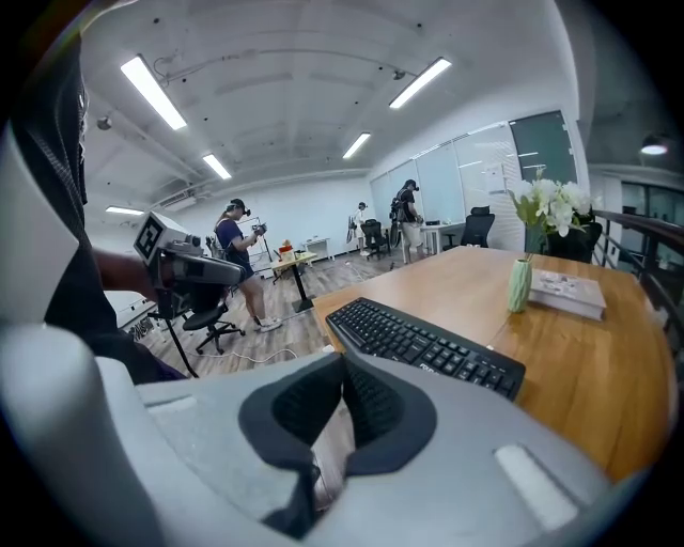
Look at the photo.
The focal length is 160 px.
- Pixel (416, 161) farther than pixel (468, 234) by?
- 1.08 metres, approximately.
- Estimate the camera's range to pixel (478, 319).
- Around 0.31 metres.
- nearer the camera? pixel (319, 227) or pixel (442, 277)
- Pixel (442, 277), by the look of it.
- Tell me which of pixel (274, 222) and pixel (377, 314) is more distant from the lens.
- The farther one is pixel (274, 222).
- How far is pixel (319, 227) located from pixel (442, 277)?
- Estimated: 4.66 metres.
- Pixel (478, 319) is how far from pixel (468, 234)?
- The distance is about 2.57 metres.
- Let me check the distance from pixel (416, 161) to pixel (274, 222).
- Best guess: 4.17 metres.
